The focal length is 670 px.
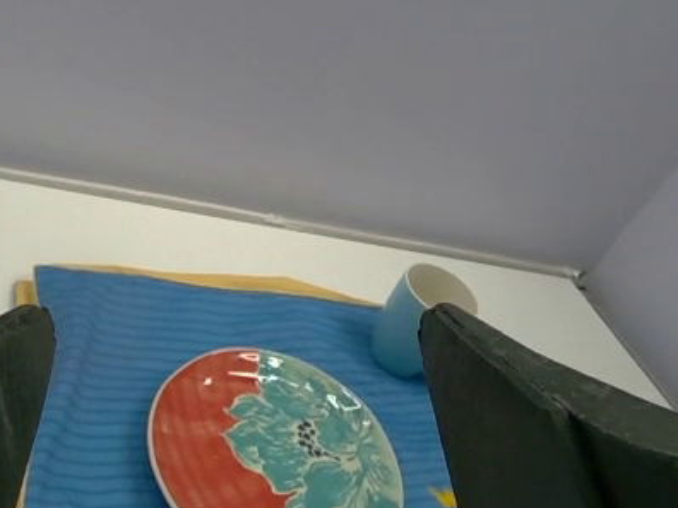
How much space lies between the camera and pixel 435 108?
827 mm

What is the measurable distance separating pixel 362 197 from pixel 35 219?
415 millimetres

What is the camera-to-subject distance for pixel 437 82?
0.80m

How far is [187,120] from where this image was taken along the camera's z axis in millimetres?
741

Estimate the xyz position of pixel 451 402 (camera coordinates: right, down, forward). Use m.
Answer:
(0.022, 0.029, 0.135)

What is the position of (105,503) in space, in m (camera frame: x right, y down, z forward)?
(-0.164, 0.176, 0.456)

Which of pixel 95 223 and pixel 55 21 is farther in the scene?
pixel 95 223

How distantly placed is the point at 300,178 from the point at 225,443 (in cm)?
39.6

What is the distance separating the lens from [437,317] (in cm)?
14.5

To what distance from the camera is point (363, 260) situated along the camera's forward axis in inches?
33.68

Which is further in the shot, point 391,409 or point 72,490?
point 391,409

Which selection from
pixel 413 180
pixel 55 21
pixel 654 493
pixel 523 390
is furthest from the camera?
pixel 413 180

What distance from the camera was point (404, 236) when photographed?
0.96 metres

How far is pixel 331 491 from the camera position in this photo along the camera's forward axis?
0.55 metres

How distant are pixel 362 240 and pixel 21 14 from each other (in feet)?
1.62

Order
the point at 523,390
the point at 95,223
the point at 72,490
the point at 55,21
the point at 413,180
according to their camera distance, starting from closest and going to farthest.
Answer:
the point at 523,390
the point at 72,490
the point at 55,21
the point at 95,223
the point at 413,180

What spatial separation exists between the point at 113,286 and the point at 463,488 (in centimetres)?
52.6

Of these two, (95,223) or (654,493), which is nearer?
(654,493)

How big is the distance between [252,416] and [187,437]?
68 millimetres

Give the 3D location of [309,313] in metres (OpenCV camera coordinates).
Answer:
(-0.032, 0.061, 0.693)

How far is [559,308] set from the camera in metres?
0.98

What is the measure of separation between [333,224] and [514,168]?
256mm

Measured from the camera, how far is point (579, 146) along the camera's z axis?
3.069 feet
